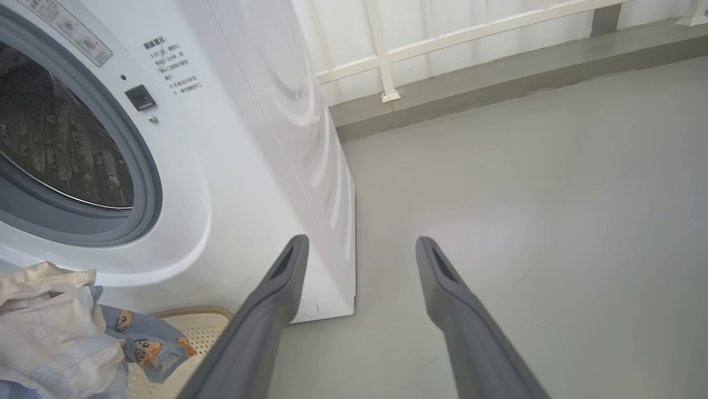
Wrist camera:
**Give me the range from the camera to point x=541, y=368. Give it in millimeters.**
about 346 mm

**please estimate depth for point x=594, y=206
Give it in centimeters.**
about 50.7 cm

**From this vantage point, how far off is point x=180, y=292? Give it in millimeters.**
about 430 mm

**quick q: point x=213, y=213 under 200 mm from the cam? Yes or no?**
no

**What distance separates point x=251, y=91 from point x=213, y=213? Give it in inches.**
about 5.9 in

